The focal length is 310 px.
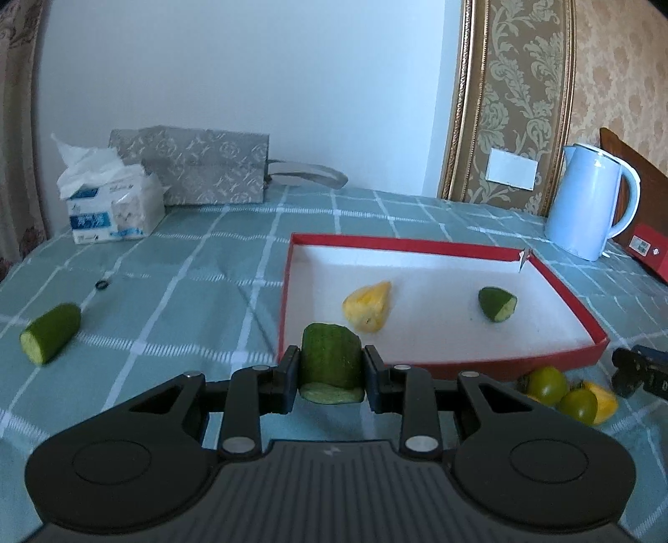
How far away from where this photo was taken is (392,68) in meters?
0.646

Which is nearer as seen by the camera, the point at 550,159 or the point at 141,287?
the point at 141,287

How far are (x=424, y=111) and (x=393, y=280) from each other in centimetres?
60.6

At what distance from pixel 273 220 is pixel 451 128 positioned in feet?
1.650

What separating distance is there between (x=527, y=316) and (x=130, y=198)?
1.631ft

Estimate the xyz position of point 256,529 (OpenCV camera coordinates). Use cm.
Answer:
(-1.2, 4.0, 3.7)

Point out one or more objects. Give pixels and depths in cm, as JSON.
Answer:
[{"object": "red tray", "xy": [417, 244], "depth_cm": 35.3}, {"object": "green cucumber chunk", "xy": [332, 367], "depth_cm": 12.9}]

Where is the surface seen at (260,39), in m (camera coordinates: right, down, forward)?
(-0.172, -0.580, 0.584)

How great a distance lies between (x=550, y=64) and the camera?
0.548 meters

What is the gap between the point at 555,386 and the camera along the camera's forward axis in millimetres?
176

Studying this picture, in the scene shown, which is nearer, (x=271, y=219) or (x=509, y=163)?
(x=271, y=219)

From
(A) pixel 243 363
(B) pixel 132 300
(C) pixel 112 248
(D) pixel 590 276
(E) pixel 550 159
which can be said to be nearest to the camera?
(A) pixel 243 363

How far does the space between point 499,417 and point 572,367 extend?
0.790ft

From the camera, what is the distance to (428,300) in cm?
30.2

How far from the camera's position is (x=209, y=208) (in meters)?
0.475

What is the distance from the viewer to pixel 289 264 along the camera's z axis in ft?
0.981

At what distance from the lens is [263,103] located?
0.671m

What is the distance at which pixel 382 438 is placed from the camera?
0.172 m
